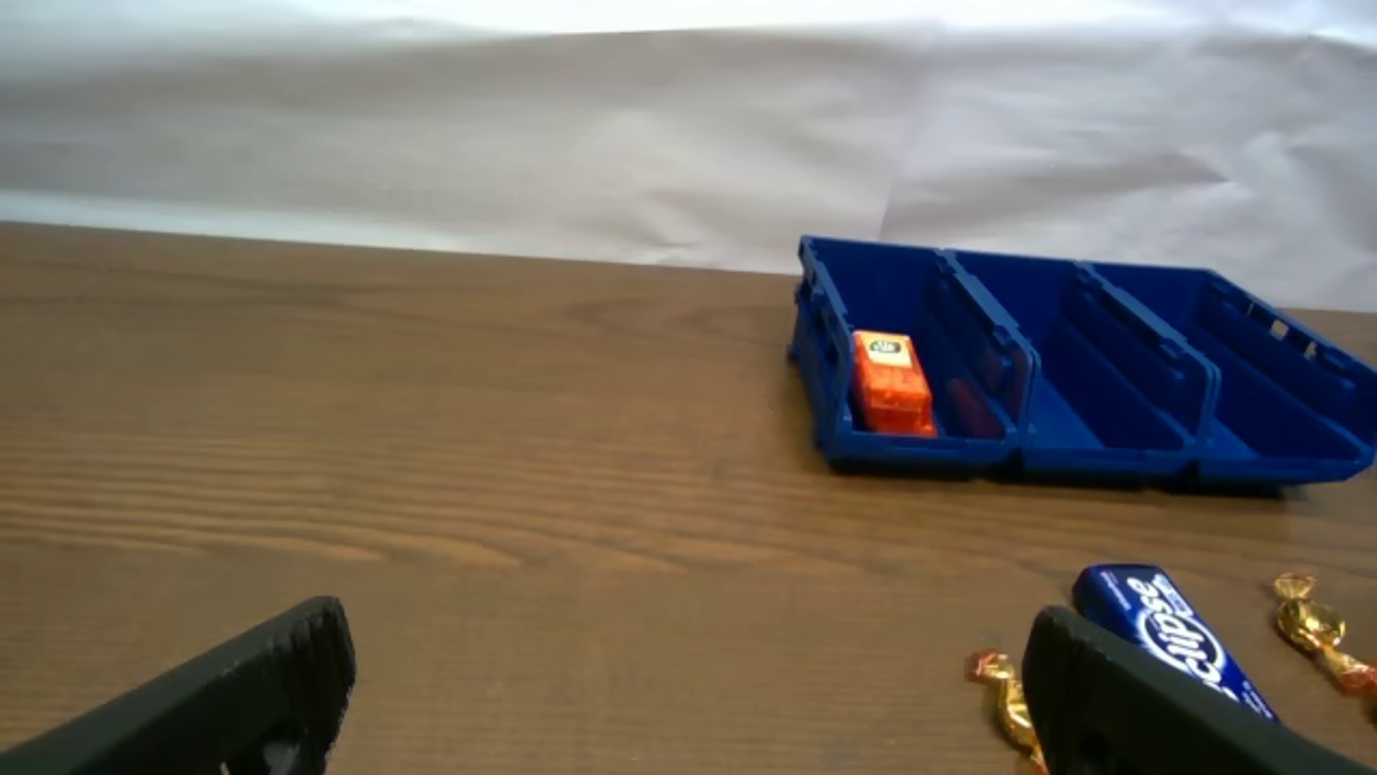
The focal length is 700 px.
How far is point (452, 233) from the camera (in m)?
0.610
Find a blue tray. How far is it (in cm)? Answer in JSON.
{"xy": [1115, 369], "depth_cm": 43.1}
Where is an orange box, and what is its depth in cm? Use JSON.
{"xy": [891, 388], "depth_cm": 39.2}
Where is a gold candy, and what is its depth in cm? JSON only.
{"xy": [1313, 625], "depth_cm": 31.3}
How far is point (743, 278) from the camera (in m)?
0.616
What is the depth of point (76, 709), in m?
0.245
